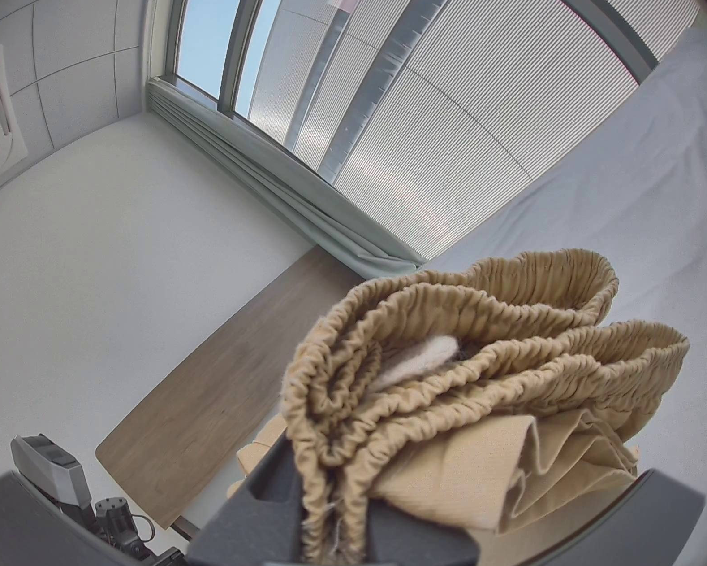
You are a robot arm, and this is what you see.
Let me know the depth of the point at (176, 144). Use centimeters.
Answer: Around 128.3 centimeters.
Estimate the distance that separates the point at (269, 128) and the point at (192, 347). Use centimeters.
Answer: Around 127.2 centimeters.
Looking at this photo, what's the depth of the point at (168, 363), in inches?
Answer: Around 28.5 inches.
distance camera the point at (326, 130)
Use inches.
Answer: Around 41.3 inches.
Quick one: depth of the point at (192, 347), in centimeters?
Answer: Around 80.4 centimeters.
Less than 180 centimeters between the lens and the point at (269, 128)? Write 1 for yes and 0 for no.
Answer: 1
